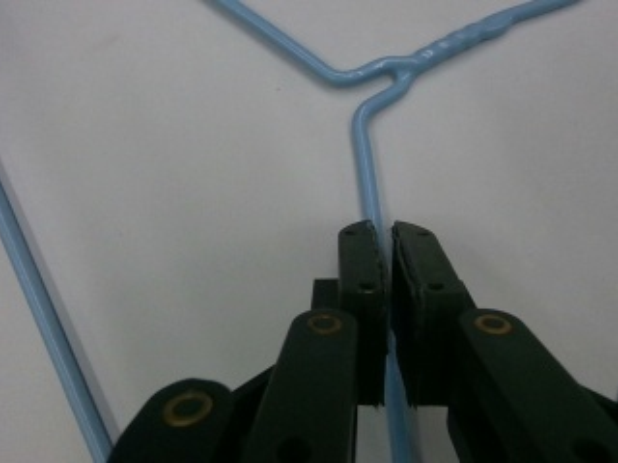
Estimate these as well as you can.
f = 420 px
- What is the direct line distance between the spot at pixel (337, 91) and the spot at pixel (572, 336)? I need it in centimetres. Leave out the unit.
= 9.0
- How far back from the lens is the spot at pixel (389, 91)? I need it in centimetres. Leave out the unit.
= 11.6
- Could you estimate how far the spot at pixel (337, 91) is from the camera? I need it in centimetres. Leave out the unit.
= 11.9
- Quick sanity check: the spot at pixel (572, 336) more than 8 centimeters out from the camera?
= Yes
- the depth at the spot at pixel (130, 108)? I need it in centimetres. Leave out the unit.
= 12.5
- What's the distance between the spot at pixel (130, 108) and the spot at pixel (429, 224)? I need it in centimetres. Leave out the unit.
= 9.1
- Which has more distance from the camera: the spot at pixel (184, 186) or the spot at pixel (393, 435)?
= spot at pixel (184, 186)
